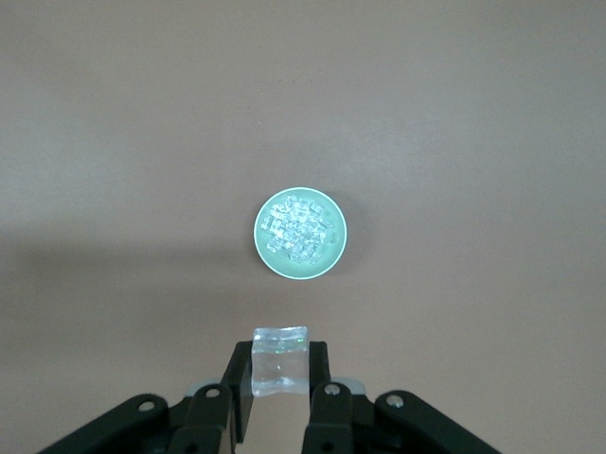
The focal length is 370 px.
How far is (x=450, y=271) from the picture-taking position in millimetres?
585

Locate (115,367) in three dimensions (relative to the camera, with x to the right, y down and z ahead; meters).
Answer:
(-0.322, 0.236, 0.615)

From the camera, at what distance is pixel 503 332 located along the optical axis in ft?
1.944

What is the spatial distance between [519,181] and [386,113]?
23.3cm

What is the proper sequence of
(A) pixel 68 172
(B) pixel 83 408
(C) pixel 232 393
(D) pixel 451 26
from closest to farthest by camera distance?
(C) pixel 232 393 → (D) pixel 451 26 → (A) pixel 68 172 → (B) pixel 83 408

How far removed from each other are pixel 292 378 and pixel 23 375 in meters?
0.699

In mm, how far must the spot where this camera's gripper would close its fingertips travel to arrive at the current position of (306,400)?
505

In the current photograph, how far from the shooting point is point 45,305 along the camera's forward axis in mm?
609

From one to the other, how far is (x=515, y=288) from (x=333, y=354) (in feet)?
1.025

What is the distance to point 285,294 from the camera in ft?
1.955

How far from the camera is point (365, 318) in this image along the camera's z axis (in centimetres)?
59.6

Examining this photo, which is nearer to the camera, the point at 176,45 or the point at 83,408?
the point at 176,45

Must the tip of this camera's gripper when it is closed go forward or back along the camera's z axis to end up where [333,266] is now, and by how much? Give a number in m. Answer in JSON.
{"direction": "forward", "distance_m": 0.425}

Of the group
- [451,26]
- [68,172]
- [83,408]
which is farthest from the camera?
[83,408]

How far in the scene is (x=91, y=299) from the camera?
1.986 ft

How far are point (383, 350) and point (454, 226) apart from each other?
0.760ft

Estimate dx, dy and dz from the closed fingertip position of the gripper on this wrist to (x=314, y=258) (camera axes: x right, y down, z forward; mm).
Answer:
(26, -13, 401)

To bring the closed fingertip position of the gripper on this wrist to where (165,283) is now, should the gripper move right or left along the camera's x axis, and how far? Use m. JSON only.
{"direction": "left", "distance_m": 0.219}

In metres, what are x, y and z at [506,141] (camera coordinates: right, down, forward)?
(0.311, -0.135, 0.564)

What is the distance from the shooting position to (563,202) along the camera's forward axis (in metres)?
0.570

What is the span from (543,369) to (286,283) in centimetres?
44.7

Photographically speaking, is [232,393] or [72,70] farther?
[72,70]

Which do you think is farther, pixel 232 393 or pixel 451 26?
pixel 451 26

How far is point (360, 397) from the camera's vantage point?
0.120m

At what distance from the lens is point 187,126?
0.574 metres

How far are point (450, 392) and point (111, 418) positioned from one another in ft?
2.042

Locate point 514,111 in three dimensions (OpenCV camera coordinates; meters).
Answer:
(0.322, -0.181, 0.559)
